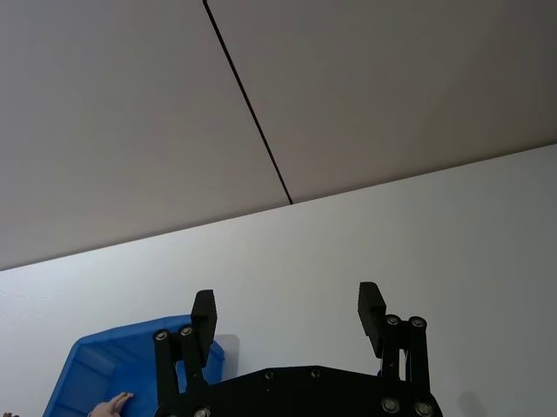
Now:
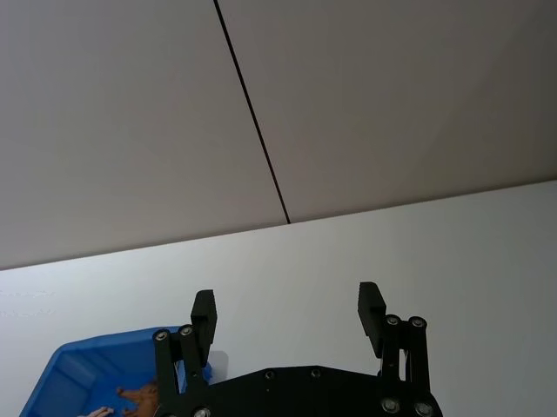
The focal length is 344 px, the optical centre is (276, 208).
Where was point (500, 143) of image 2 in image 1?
[503, 108]
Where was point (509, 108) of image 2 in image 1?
[511, 70]
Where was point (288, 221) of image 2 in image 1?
[290, 202]
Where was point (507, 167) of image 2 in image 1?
[511, 132]
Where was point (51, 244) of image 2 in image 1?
[61, 239]
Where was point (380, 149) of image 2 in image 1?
[379, 123]
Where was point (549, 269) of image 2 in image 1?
[555, 236]
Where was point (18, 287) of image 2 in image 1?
[34, 282]
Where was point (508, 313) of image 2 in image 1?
[513, 282]
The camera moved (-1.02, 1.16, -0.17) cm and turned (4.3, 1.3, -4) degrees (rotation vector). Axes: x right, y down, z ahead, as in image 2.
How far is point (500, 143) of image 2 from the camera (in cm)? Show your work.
Same point in image 1: (503, 108)
Lens distortion: small
Corrected for the turn = (503, 108) rotated by (-4.3, -1.3, 4) degrees = (494, 152)
Parallax in y = 152 - 143 = 9 px, too small to triangulate
Depth ≈ 45.9 cm
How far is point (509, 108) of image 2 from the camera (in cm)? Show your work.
Same point in image 1: (511, 70)
Lens distortion: small
Corrected for the turn = (511, 70) rotated by (-4.3, -1.3, 4) degrees = (502, 117)
Parallax in y = 117 - 108 = 9 px, too small to triangulate
Depth ≈ 42.8 cm
